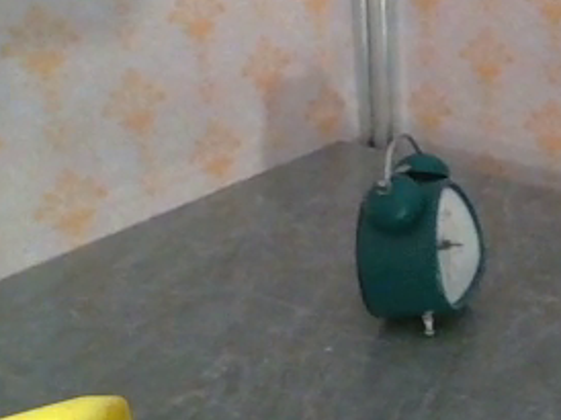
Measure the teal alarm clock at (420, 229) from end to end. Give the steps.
Real span ≈ 10.5 cm
Endpoints: (420, 152), (420, 320)
Apparent span = 320 - 152 = 168 px
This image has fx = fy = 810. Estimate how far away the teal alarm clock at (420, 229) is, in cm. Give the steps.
Depth = focal length * real span / apparent span = 810 * 10.5 / 168 = 50.6 cm
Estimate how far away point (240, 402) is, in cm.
43.3
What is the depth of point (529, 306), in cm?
51.8
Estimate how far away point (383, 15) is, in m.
0.828
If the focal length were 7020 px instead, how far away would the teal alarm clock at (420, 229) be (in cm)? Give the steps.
Depth = focal length * real span / apparent span = 7020 * 10.5 / 168 = 438.8 cm
